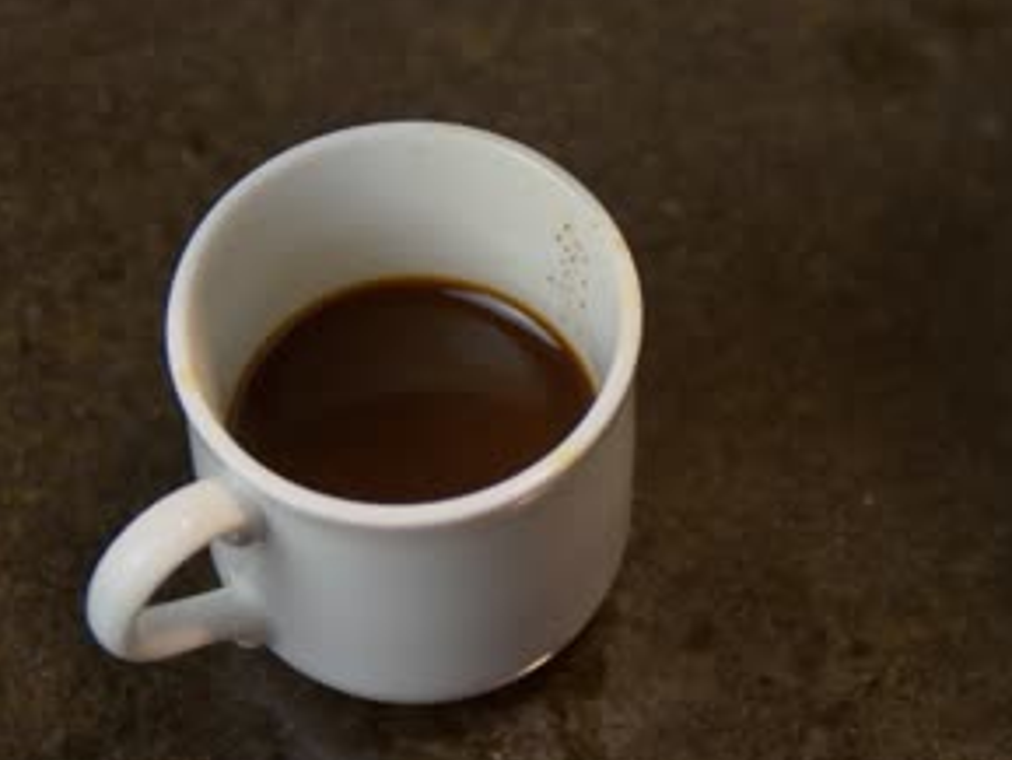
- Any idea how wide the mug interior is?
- 0.077 m
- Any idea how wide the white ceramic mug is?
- 0.081 m
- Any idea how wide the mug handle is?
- 0.029 m
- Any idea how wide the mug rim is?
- 0.076 m
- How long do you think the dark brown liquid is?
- 0.064 m
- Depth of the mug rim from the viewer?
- 0.477 m
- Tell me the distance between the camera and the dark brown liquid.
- 0.529 m
